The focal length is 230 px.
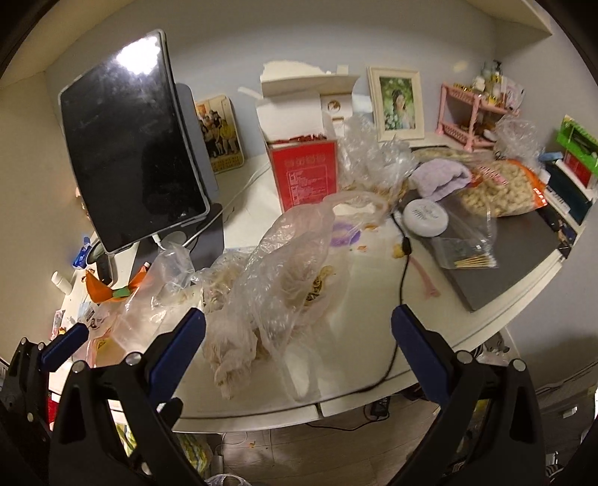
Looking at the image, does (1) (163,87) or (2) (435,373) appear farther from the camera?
(1) (163,87)

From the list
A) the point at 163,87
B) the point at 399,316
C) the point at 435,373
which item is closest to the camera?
the point at 435,373

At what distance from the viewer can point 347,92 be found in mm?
310

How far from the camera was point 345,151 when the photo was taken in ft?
1.050

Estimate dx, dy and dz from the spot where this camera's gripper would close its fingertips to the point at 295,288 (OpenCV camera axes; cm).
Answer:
(-0.2, -0.6, 4.1)

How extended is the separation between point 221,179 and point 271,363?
459 millimetres

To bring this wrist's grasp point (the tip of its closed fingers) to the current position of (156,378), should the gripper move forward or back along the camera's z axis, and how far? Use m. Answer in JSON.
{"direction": "back", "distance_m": 0.069}

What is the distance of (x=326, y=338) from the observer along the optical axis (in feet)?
0.808

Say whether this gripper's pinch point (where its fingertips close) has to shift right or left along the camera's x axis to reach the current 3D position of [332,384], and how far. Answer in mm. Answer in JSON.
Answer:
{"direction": "right", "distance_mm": 36}

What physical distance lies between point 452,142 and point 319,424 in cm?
115.5

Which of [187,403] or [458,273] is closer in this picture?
[187,403]

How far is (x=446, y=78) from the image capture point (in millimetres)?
479

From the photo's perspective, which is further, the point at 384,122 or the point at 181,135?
the point at 384,122

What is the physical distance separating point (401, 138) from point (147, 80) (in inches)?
26.38

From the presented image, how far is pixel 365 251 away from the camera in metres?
0.321

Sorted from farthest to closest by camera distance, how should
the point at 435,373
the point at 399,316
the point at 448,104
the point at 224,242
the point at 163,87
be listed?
1. the point at 448,104
2. the point at 224,242
3. the point at 163,87
4. the point at 399,316
5. the point at 435,373

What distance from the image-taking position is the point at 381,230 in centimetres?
34.3

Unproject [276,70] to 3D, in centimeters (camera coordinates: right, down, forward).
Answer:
(-3.7, -31.6, 31.7)

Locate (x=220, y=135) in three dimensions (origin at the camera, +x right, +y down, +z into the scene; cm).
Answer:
(-19.4, -28.5, 51.2)

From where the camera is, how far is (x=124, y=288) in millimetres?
281

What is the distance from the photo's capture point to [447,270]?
0.846 feet

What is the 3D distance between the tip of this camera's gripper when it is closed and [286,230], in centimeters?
9.8

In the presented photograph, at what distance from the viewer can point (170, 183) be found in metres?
0.290

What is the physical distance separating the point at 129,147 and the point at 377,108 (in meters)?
0.607

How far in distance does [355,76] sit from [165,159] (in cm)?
30.2

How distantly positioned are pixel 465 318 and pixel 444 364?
9.23 inches

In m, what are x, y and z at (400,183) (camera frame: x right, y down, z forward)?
(0.163, -0.100, 0.322)
